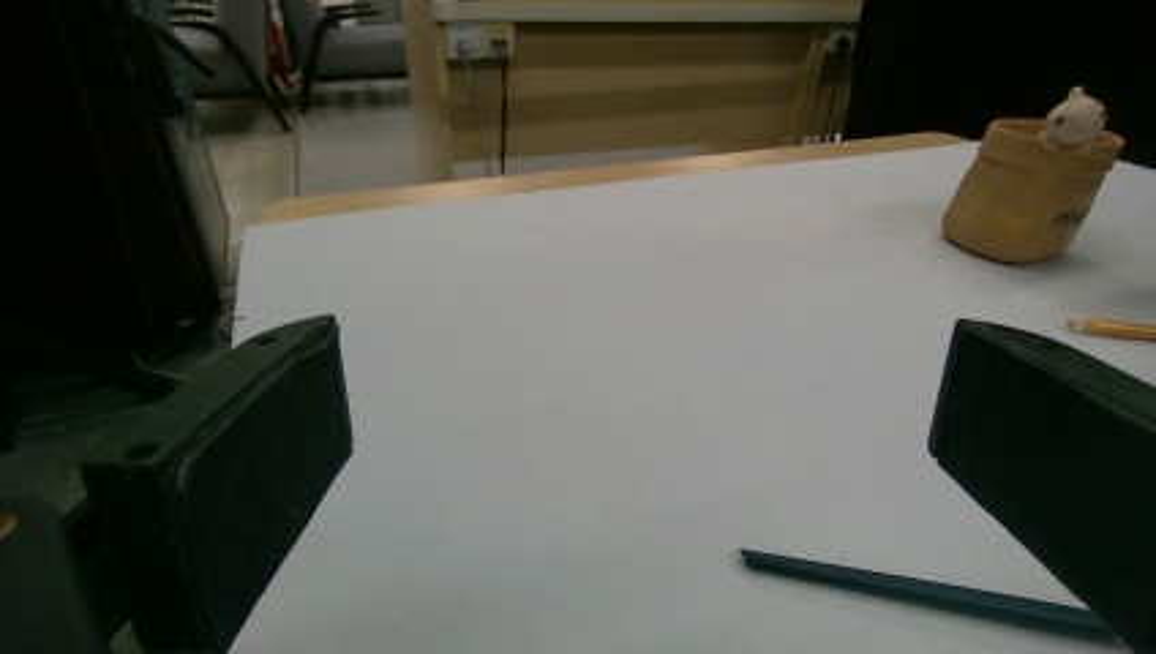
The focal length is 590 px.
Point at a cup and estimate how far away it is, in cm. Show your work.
Position in the image: (1026, 192)
Endpoints: (980, 147), (1093, 203)
Span in the image = √((1093 - 980)² + (203 - 147)²) = 126 px
Physical span ≈ 7.5 cm
Distance from the camera = focal length · physical span / span in the image = 590 · 7.5 / 126 = 35.1 cm
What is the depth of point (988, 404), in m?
0.084
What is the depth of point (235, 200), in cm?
220.5
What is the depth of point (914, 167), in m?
0.554
